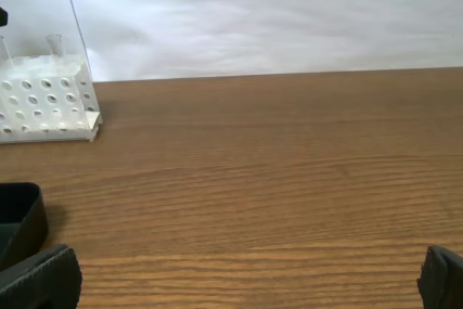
Depth of the rack near (x=10, y=102) from the viewer?
A) 64.8 centimetres
B) 41.1 centimetres
B

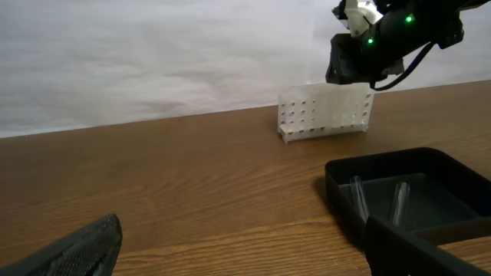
Depth of the rack near (x=326, y=115) from the viewer?
A) 16.9 centimetres
B) 23.8 centimetres
C) 47.6 centimetres
D) 33.7 centimetres
C

